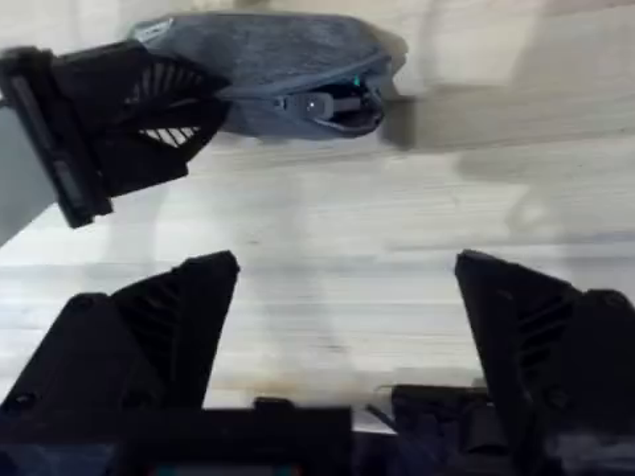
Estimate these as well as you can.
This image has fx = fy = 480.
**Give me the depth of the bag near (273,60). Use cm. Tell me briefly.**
33.3 cm.

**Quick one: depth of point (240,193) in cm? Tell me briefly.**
Roughly 47.4 cm from the viewpoint.

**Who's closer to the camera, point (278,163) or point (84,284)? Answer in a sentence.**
That's point (278,163).

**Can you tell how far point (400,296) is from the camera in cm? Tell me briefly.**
Depth: 46.6 cm.

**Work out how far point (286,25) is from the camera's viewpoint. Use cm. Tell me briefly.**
Roughly 35.0 cm.

